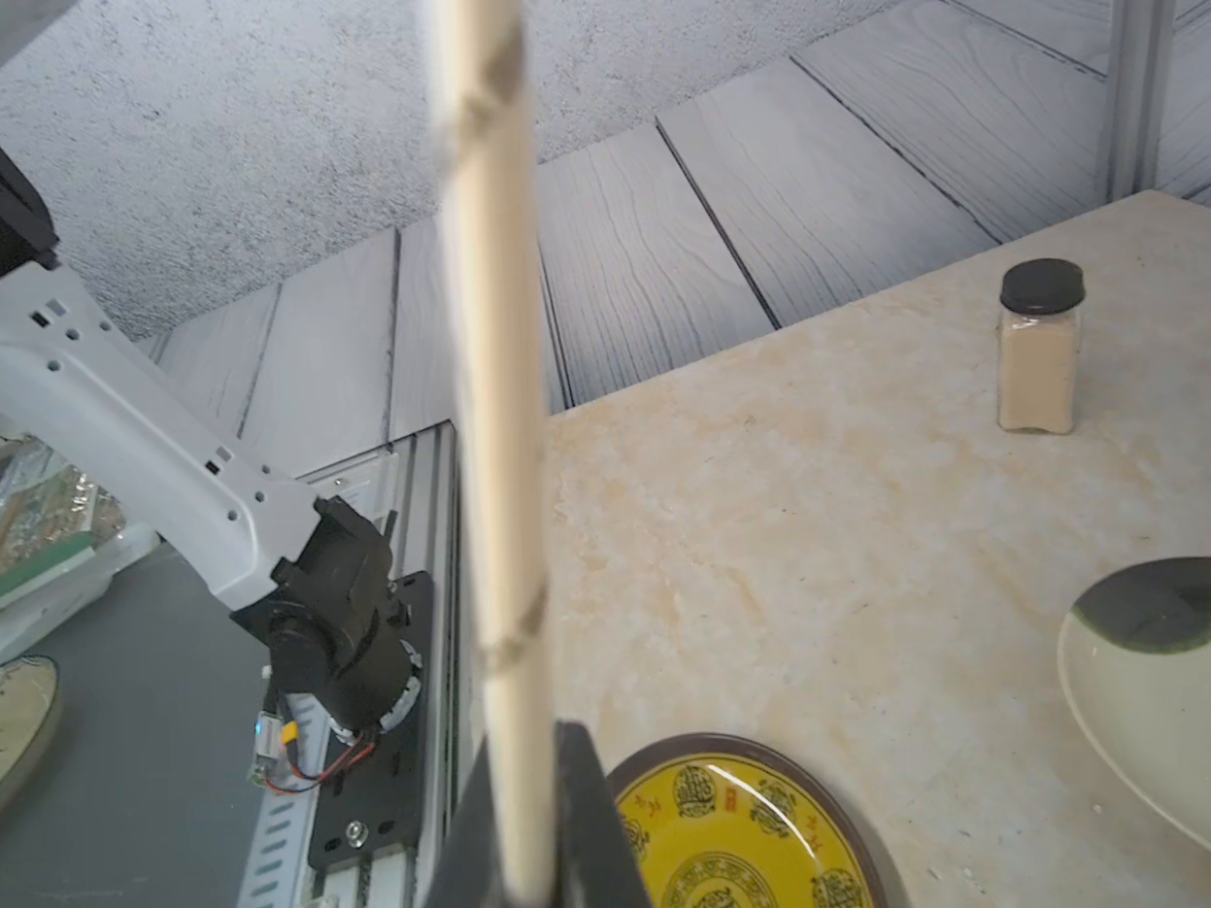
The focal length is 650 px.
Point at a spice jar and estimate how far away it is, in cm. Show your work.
Location: (1040, 295)
Edges: (1034, 430), (1044, 258)
Size in pixels = sqrt((1044 - 1034)^2 + (430 - 258)^2) = 172 px
Actual size: about 10.8 cm
Depth = focal length * actual size / size in pixels = 650 * 10.8 / 172 = 40.8 cm
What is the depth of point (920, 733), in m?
0.334
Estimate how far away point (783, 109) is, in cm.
58.8
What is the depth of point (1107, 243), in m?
0.563
